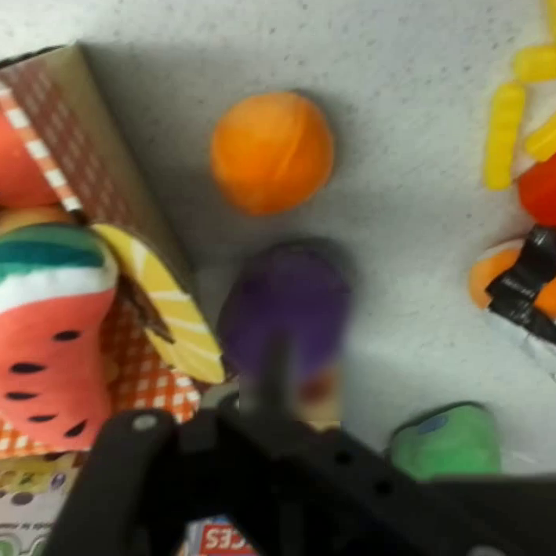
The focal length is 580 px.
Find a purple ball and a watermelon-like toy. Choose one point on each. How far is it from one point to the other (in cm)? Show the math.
Purple ball: pixel (290, 294), depth ≈ 28.9 cm
Watermelon-like toy: pixel (36, 294), depth ≈ 18.2 cm
Gap in the image plane ≈ 7.2 cm
Depth gap = 28.9 - 18.2 = 10.7 cm
Straight-line distance = √(gap in the image plane² + depth gap²) = √(7.2² + 10.7²) = 12.9 cm
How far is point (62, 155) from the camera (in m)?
0.192
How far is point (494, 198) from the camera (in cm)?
30.4
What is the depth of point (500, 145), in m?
0.273
